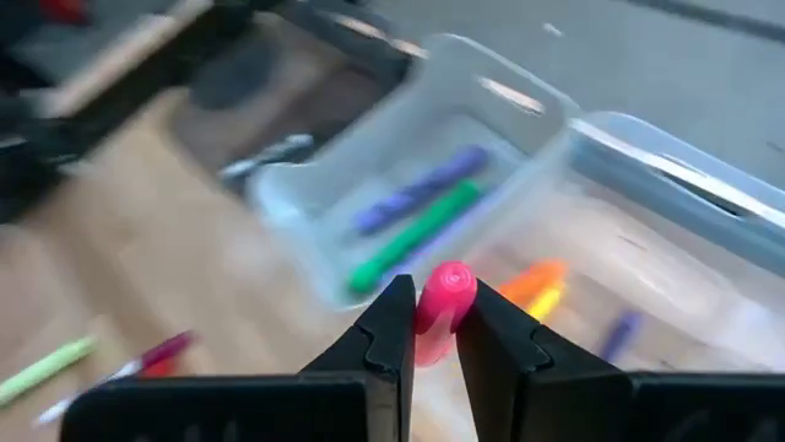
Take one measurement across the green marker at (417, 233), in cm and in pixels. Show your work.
True size ≈ 12.5 cm
Opposite edges: (351, 290), (475, 184)
Size in the image = sqrt((475 - 351)^2 + (290 - 184)^2) = 163 px
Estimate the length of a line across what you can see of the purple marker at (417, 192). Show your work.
True size ≈ 12.3 cm
Opposite edges: (356, 230), (485, 150)
Size in the image = sqrt((485 - 356)^2 + (230 - 150)^2) = 152 px
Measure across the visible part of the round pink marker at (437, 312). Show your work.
True size ≈ 1.0 cm
Opposite edges: (418, 303), (459, 323)
Size in the image = sqrt((459 - 418)^2 + (323 - 303)^2) = 46 px
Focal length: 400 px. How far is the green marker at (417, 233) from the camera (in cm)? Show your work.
Depth = focal length * true size / size in the image = 400 * 12.5 / 163 = 30.7 cm
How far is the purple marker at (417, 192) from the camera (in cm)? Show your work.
Depth = focal length * true size / size in the image = 400 * 12.3 / 152 = 32.4 cm
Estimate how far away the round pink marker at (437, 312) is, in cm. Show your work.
Depth = focal length * true size / size in the image = 400 * 1.0 / 46 = 8.7 cm
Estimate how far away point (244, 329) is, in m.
0.323
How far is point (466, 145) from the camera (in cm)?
34.5
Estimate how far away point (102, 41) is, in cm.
245.0
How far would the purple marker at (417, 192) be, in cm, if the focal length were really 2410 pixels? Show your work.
Depth = focal length * true size / size in the image = 2410 * 12.3 / 152 = 195.0 cm
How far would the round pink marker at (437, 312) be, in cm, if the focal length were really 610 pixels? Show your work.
Depth = focal length * true size / size in the image = 610 * 1.0 / 46 = 13.3 cm
